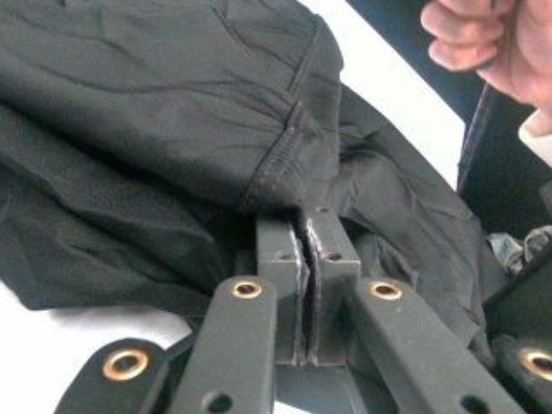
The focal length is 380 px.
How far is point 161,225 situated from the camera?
91 millimetres

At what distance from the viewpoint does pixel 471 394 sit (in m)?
0.046

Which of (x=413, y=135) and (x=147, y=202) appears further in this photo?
(x=413, y=135)

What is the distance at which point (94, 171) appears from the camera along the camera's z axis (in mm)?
90

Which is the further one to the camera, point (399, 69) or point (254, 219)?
point (399, 69)

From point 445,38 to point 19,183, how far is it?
0.244 metres

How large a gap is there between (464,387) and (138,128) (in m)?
0.081

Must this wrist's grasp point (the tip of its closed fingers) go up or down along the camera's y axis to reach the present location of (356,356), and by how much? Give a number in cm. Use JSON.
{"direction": "down", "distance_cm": 2.2}

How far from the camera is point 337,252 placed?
0.081 meters

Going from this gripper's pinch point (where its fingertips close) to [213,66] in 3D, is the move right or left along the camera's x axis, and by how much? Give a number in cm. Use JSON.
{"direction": "left", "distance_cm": 2.4}

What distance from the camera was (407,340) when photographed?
57mm

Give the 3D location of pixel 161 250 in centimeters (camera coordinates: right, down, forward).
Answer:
(-2.8, 1.1, 9.2)

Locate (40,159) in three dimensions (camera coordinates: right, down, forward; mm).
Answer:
(-54, -11, 84)

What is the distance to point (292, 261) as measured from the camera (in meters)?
0.079

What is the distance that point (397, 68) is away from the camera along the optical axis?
369mm

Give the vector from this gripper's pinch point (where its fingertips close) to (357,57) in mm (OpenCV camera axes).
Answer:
(64, -132, 202)

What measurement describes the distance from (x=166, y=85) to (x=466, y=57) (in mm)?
211

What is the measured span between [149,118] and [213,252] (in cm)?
3.7

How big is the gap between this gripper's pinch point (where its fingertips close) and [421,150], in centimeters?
21.5

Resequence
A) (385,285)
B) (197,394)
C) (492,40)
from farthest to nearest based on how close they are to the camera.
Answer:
(492,40)
(385,285)
(197,394)

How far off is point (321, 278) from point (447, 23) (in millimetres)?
217

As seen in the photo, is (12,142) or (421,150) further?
(421,150)

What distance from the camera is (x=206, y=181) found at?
0.304 feet

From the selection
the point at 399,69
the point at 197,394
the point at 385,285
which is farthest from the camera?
the point at 399,69

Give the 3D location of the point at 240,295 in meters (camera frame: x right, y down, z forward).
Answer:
(-0.006, 0.016, 0.067)

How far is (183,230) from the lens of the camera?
9.2 cm

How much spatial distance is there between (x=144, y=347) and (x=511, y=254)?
103.3 centimetres
